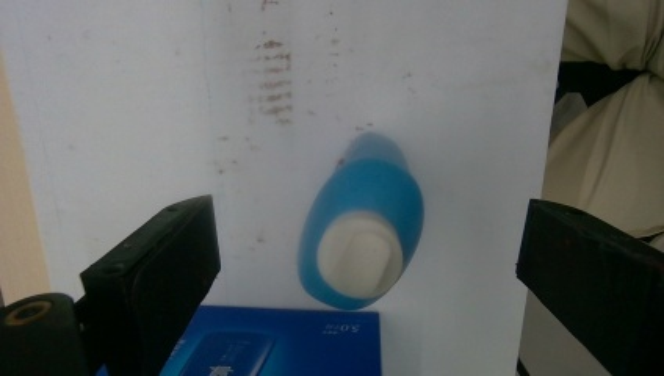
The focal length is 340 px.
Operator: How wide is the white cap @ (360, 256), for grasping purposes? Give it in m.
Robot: Around 0.035 meters across.
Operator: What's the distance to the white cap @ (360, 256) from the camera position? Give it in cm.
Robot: It's roughly 13.9 centimeters from the lens.
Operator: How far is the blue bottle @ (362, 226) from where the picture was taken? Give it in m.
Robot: Approximately 0.136 meters.
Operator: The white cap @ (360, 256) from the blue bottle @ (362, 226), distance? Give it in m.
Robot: Around 0.013 meters.
